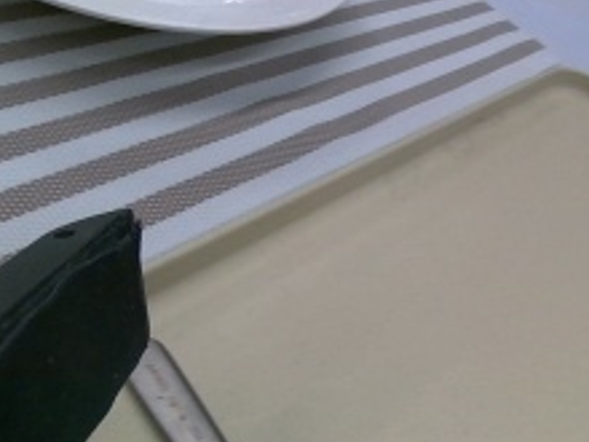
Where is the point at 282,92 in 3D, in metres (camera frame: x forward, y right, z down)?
(0.264, -0.005, -0.058)

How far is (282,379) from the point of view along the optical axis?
172 millimetres

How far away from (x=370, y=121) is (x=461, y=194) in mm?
55

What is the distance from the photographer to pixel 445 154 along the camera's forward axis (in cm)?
26.2

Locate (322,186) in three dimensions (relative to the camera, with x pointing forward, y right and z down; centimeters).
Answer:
(21.3, 1.1, -1.3)

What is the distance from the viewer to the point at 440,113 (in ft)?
0.94

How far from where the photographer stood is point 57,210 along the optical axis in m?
0.19

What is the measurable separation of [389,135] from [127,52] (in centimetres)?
11.8

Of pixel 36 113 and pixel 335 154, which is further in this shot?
pixel 335 154

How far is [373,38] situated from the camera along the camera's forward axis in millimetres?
316

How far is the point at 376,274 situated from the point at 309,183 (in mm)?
48

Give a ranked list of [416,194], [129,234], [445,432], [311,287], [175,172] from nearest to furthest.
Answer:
[129,234], [445,432], [311,287], [175,172], [416,194]

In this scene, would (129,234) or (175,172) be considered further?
(175,172)

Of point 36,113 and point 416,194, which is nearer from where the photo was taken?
point 36,113

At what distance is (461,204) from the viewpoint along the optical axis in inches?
9.56

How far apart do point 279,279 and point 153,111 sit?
8.9 centimetres

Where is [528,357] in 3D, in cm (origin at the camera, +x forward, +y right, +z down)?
(20.0, 8.4, 4.9)

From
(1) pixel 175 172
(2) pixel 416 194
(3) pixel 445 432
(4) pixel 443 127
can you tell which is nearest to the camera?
(3) pixel 445 432

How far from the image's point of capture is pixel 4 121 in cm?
21.2

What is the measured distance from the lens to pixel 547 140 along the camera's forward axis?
0.964 ft

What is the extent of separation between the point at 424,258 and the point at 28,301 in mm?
169

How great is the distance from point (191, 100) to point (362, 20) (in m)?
0.13

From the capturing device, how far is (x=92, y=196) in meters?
0.20
